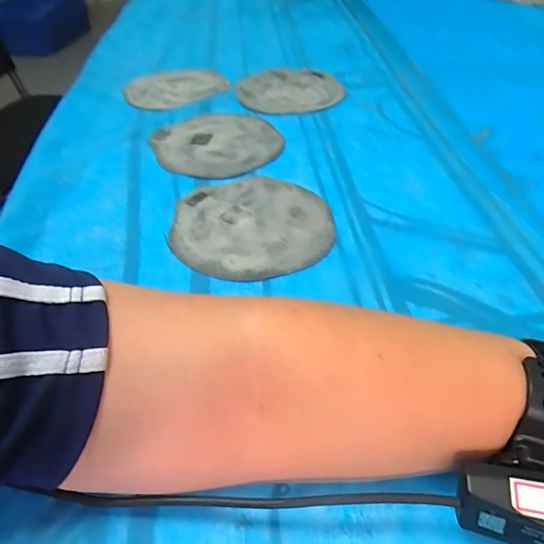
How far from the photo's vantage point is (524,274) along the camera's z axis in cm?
36.8

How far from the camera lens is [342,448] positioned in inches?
8.84

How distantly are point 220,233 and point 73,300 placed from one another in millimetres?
198

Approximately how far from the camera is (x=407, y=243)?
40.1 cm

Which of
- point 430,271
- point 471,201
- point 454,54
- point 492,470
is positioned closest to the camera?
point 492,470

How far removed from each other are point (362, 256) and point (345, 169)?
0.511ft

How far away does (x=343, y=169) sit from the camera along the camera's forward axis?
1.676ft

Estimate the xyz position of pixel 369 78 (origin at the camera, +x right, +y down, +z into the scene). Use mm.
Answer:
(148, -293, 681)

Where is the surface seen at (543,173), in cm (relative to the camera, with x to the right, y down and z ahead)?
(29.9, -10.8, 49.4)

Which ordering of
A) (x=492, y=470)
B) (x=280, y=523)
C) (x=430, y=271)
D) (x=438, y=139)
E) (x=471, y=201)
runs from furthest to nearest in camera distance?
(x=438, y=139)
(x=471, y=201)
(x=430, y=271)
(x=280, y=523)
(x=492, y=470)

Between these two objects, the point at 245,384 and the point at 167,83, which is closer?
the point at 245,384

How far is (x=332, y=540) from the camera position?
9.09 inches

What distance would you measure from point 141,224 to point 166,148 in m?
0.146

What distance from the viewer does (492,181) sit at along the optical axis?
0.479 m

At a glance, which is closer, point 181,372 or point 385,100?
point 181,372

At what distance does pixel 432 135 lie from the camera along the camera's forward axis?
1.827 feet

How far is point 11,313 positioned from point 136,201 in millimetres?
267

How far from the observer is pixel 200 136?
0.543 metres

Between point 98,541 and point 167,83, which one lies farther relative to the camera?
point 167,83

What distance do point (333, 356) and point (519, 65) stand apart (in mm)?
734

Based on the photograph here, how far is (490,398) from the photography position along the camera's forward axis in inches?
8.72

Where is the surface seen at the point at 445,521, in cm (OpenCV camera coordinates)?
(9.1, 13.1, 23.5)

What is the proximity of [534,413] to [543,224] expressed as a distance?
0.867ft
